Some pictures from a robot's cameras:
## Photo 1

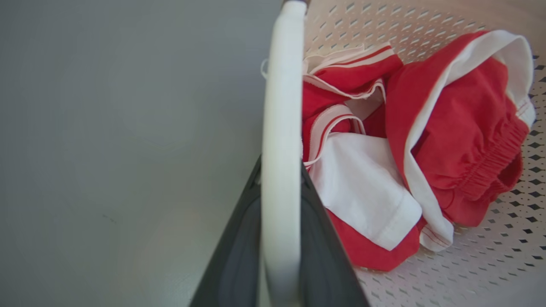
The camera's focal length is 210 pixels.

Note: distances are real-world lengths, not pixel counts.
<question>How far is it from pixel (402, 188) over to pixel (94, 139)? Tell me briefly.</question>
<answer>The Euclidean distance from pixel (402, 188) to pixel (94, 139) measures 340mm.</answer>
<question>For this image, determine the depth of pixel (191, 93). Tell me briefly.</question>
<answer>Pixel (191, 93) is at a depth of 278mm.</answer>
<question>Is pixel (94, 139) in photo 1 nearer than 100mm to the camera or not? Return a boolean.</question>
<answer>false</answer>
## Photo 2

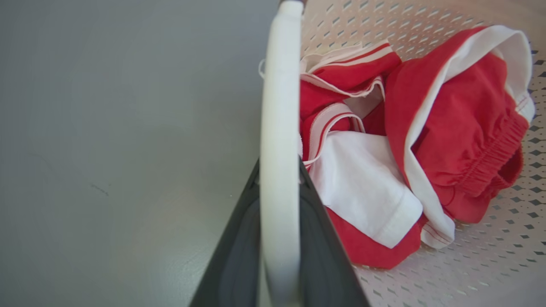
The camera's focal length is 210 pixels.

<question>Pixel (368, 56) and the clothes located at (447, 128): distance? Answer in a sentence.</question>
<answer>The direct distance between pixel (368, 56) and the clothes located at (447, 128) works out to 86mm.</answer>
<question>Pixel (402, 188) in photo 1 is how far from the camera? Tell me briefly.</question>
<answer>Pixel (402, 188) in photo 1 appears at a camera distance of 159mm.</answer>
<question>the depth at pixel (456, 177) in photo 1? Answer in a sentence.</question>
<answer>Pixel (456, 177) in photo 1 has a depth from the camera of 161mm.</answer>
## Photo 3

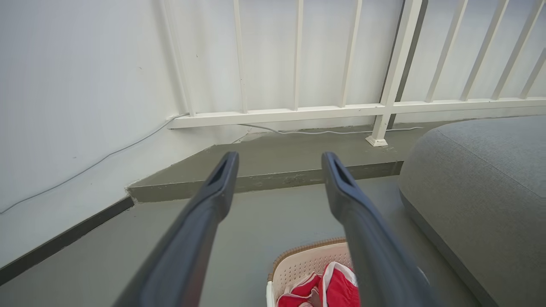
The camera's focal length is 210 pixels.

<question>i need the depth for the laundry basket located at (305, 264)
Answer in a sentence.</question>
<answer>The distance from the camera to the laundry basket located at (305, 264) is 468mm.</answer>
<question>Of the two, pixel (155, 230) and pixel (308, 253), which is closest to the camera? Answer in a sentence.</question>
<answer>Looking at pixel (155, 230) and pixel (308, 253), the camera sits closer to pixel (308, 253).</answer>
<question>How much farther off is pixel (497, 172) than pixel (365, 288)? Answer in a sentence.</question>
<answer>Compared with pixel (365, 288), pixel (497, 172) is farther from the lens by 330mm.</answer>
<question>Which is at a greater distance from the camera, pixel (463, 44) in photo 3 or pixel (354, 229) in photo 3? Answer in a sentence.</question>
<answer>Seen from the camera, of pixel (463, 44) in photo 3 and pixel (354, 229) in photo 3 the further one is pixel (463, 44) in photo 3.</answer>
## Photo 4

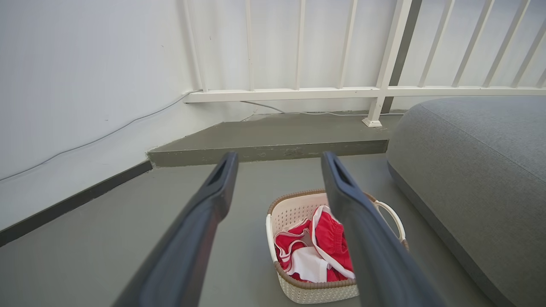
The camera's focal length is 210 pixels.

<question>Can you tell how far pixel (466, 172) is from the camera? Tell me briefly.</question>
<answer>The z-distance from the camera to pixel (466, 172) is 443mm.</answer>
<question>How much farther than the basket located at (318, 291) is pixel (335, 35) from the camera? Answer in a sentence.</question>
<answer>Along the depth axis, pixel (335, 35) lies beyond the basket located at (318, 291) by 618mm.</answer>
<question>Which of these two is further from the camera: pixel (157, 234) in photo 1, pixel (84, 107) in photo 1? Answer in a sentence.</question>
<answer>Depth comparison of pixel (157, 234) in photo 1 and pixel (84, 107) in photo 1: the farther is pixel (84, 107) in photo 1.</answer>
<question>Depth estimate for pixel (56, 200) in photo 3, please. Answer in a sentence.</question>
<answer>Along the camera's viewing axis, pixel (56, 200) in photo 3 is 553mm out.</answer>
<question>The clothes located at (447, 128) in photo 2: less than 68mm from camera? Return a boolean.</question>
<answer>false</answer>
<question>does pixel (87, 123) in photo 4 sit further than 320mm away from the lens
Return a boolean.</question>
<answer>true</answer>
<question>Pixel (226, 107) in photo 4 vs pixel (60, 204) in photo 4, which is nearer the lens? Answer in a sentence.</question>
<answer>In the depth comparison of pixel (226, 107) in photo 4 and pixel (60, 204) in photo 4, the closer one is pixel (60, 204) in photo 4.</answer>
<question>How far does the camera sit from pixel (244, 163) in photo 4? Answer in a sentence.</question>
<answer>As far as I can tell, pixel (244, 163) in photo 4 is 880mm from the camera.</answer>
